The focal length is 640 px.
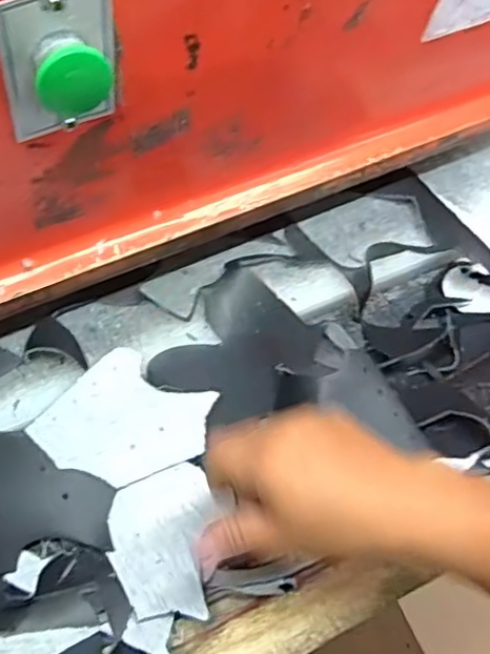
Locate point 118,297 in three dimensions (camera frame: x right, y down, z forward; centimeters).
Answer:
(-10.7, -2.5, 52.4)

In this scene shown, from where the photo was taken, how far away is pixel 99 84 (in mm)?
322

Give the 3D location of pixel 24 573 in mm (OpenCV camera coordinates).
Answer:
(-157, 174, 440)

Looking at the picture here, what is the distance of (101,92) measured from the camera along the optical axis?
328mm

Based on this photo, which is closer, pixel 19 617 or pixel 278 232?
pixel 19 617

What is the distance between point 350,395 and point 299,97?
0.955ft

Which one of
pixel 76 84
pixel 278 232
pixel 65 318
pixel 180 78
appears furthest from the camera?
pixel 278 232

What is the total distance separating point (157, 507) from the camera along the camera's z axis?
473mm

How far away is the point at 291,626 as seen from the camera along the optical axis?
0.423 meters

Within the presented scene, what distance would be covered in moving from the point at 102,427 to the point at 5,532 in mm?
102

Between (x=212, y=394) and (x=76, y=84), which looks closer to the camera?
(x=76, y=84)

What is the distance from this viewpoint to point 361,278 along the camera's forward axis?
1.880 feet

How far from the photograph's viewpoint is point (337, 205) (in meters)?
0.607

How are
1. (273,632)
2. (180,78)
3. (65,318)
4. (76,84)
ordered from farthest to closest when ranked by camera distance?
(65,318) → (273,632) → (180,78) → (76,84)

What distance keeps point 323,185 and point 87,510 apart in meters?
0.329

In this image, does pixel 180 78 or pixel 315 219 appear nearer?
pixel 180 78

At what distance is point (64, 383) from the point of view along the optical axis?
0.482m

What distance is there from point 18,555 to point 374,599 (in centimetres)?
25.0

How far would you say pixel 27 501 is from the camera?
458mm

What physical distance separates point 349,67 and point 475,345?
0.946 ft

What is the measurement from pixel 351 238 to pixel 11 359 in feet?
1.040

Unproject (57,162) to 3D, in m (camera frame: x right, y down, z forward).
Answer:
(-0.119, -0.104, 0.392)

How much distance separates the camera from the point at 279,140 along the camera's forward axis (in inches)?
24.55
